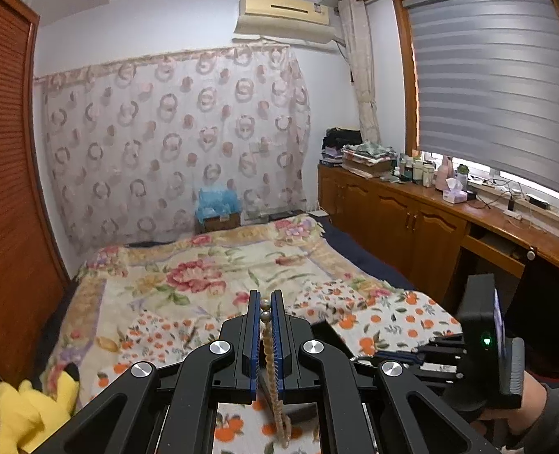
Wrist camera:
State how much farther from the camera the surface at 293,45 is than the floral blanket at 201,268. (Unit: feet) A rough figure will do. 2 feet
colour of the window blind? grey
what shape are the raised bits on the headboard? round, like little rosettes
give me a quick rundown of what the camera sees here A bedroom with a big bed covered in patterned fabric, and a tall padded headboard against a pale wall. A wooden counter with clutter on it runs along the right under a window with a blind, and an air conditioner is mounted high on the wall. Black gripper hardware fills the bottom of the frame, with something yellow in the lower left corner.
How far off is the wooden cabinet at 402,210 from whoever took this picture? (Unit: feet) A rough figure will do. 5 feet
